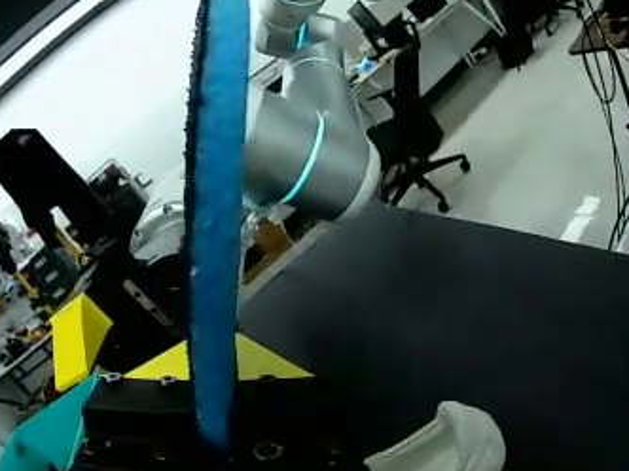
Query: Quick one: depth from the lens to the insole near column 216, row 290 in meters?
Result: Depth: 0.07 metres.
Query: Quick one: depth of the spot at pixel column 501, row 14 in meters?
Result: Depth: 3.31 metres.
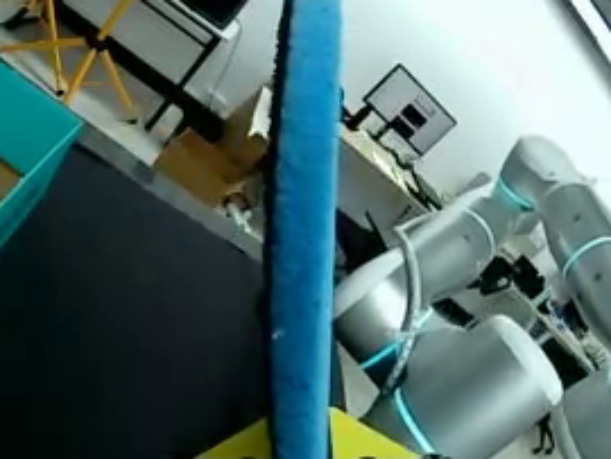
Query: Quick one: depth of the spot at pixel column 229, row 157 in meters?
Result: Depth: 2.59 metres.
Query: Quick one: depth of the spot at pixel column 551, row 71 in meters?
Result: Depth: 3.07 metres.
